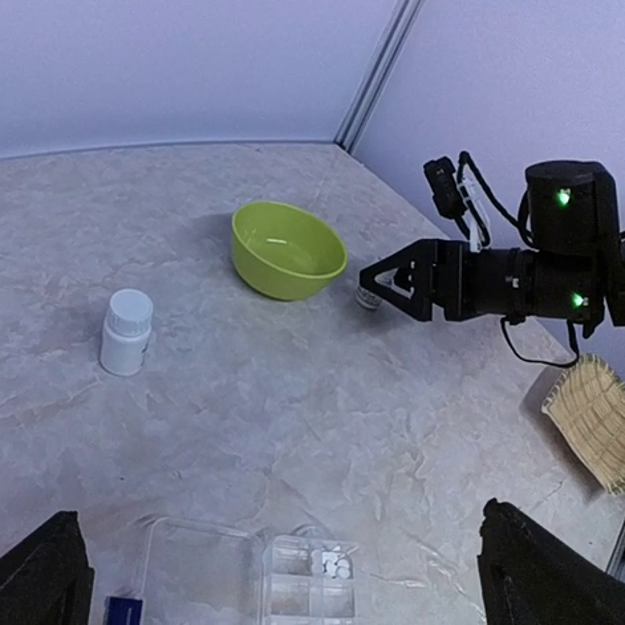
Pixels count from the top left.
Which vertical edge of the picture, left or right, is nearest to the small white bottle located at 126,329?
left
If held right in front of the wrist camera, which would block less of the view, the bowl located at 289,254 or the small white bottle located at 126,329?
the small white bottle
